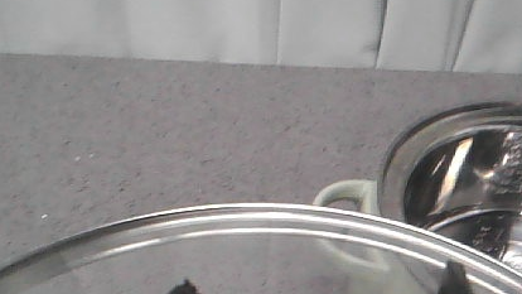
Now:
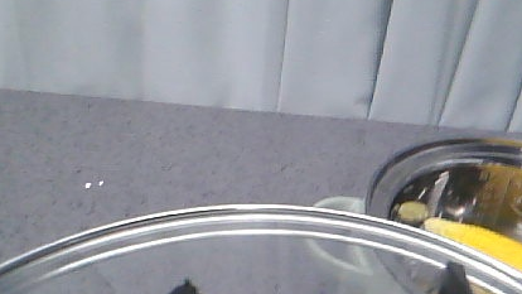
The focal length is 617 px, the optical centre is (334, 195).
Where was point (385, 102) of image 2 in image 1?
[394, 48]
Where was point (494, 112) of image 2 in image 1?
[514, 54]
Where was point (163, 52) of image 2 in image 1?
[149, 4]
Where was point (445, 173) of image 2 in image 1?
[467, 140]
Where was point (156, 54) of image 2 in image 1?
[143, 7]
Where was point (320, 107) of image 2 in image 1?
[324, 57]
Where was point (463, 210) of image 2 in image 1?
[487, 179]
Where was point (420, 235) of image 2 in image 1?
moved
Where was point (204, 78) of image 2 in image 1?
[197, 31]
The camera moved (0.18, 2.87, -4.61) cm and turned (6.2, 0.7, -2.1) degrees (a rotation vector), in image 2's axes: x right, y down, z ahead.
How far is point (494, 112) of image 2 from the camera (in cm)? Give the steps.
In image 1: (514, 54)
Lens distortion: small
Corrected for the turn = (514, 54) rotated by (-6.2, -0.7, 2.1) degrees = (506, 130)
Disparity in y = 130 − 112 = 18 px
Pixels from centre = 130 − 195 = -65 px
Depth = (focal length × move down − pixels from centre × move ahead) / disparity = (617 × 2.87 − (-65) × (-4.61)) / 18 = (1770.79 − 299.65) / 18 = 1471.14 / 18 = 81.7 cm
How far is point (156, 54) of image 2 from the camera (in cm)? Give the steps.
In image 1: (143, 7)
Lens distortion: small
Corrected for the turn = (143, 7) rotated by (-6.2, -0.7, 2.1) degrees = (146, 71)
Disparity in y = 71 − 54 = 17 px
Pixels from centre = 71 − 195 = -124 px
Depth = (focal length × move down − pixels from centre × move ahead) / disparity = (617 × 2.87 − (-124) × (-4.61)) / 17 = (1770.79 − 571.64) / 17 = 1199.15 / 17 = 70.5 cm
